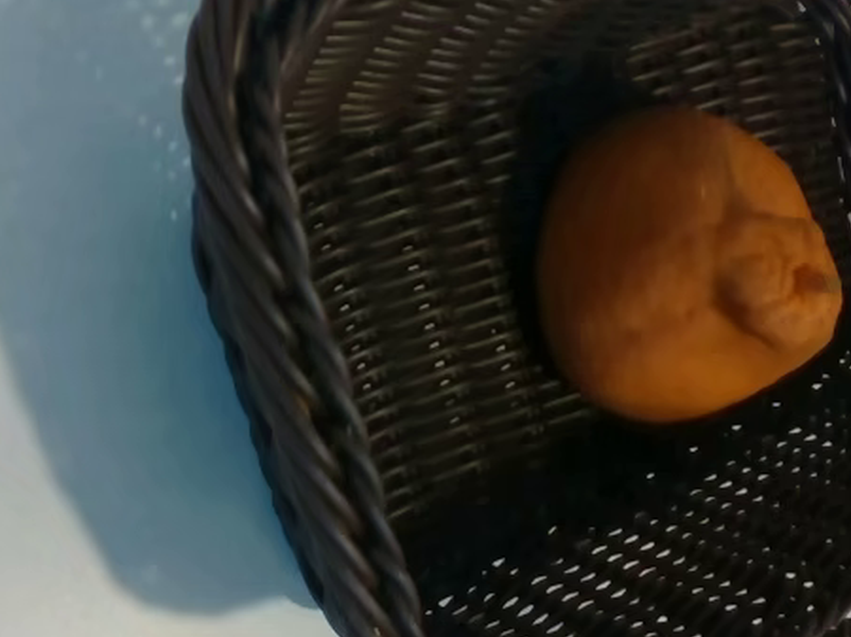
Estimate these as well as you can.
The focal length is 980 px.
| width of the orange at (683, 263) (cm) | 7.7 |
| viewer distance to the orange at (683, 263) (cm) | 25.3 |
